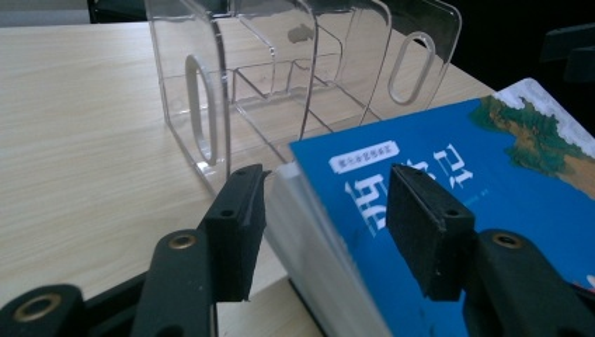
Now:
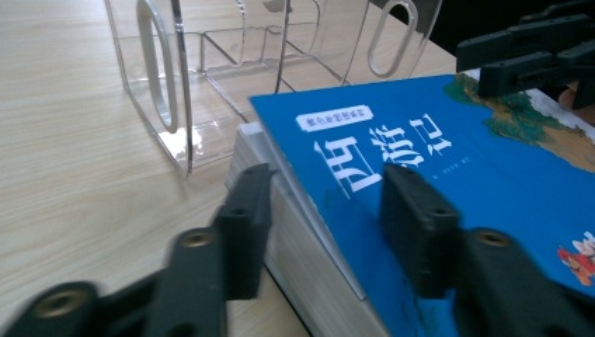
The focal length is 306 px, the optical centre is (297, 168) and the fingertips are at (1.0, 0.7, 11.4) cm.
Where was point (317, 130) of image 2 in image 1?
[348, 170]
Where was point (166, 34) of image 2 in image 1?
[212, 84]
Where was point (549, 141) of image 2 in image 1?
[569, 172]
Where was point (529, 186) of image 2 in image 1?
[548, 220]
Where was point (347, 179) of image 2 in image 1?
[373, 216]
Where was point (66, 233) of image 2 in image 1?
[121, 255]
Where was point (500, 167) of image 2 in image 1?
[517, 201]
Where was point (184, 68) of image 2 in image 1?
[226, 111]
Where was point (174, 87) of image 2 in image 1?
[216, 127]
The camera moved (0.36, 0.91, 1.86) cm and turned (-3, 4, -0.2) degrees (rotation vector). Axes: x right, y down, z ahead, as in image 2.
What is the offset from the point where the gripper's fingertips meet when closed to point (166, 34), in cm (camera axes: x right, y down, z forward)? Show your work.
Same point in image 1: (212, 84)
Lens distortion: small
Corrected for the turn = (212, 84) rotated by (3, -4, 0.2) degrees = (187, 64)
Parallax in y = 64 - 34 = 30 px
Pixels from centre = 64 - 168 = -104 px
Depth = (focal length * move down - pixels from centre * move ahead) / parallax = (306 * 0.91 - (-104) * 1.86) / 30 = (278.46 - (-193.44)) / 30 = 471.9 / 30 = 15.7 cm
Right of the camera = (x - centre x) * depth / focal length = (166 - 297) * 15.7 / 306 = -6.7 cm
Down from the camera = (y - centre y) * depth / focal length = (34 - 168) * 15.7 / 306 = -6.9 cm
From the fingertips = (right, down, depth) - fingertips = (-6.7, -6.9, 15.7) - (1.0, 0.7, 11.4) = (-7.7, -7.6, 4.3) cm
Is that point where the fingertips would close? no
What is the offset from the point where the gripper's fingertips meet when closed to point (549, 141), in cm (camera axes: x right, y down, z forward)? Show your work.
Same point in image 1: (569, 172)
Lens distortion: small
Corrected for the turn = (569, 172) rotated by (3, -4, 0.2) degrees = (533, 157)
Parallax in x = 533 - 549 = -16 px
Pixels from centre = 533 - 297 = 236 px
Depth = (focal length * move right - pixels from centre * move ahead) / parallax = (306 * 0.36 - 236 * 1.86) / (-16) = (110.16 - 438.96) / (-16) = -328.8 / (-16) = 20.6 cm
Right of the camera ≈ 17.2 cm
Down from the camera ≈ -1.9 cm
From the fingertips = (right, down, depth) - fingertips = (17.2, -1.9, 20.6) - (1.0, 0.7, 11.4) = (16.2, -2.6, 9.2) cm
Is that point where the fingertips would close? no
